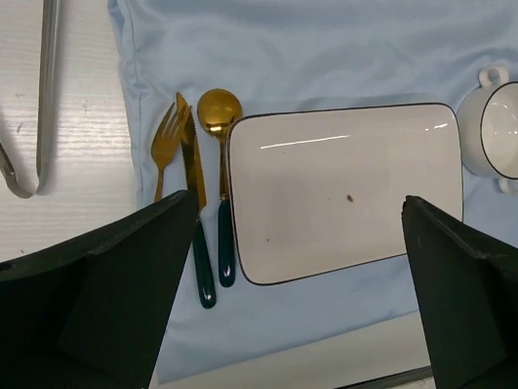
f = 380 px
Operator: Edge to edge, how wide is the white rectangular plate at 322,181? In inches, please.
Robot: 6.0 in
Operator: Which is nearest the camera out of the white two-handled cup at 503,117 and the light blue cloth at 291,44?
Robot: the light blue cloth
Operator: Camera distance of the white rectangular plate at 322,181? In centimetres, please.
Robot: 38.1 cm
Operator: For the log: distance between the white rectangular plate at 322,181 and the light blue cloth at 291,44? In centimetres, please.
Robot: 13.7 cm
